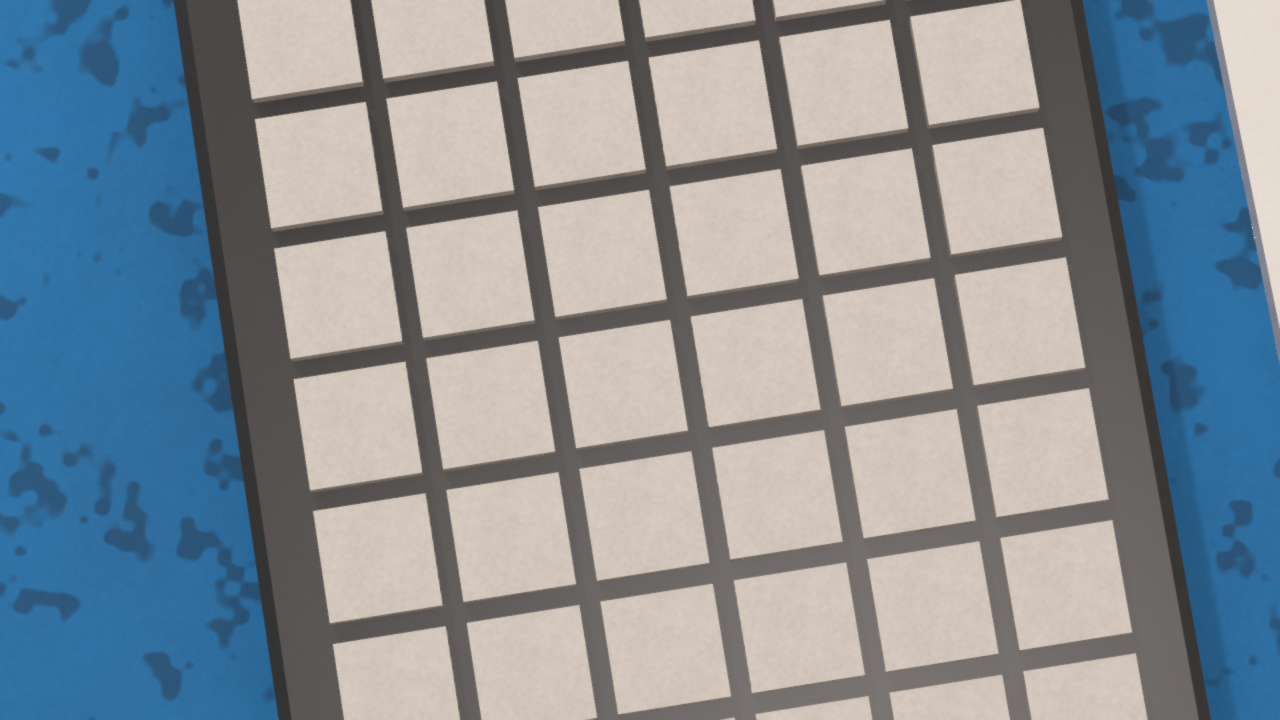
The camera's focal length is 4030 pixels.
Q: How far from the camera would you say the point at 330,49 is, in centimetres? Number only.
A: 57.8
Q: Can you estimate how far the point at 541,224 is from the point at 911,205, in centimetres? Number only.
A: 5.3
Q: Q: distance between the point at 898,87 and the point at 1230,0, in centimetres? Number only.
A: 5.3
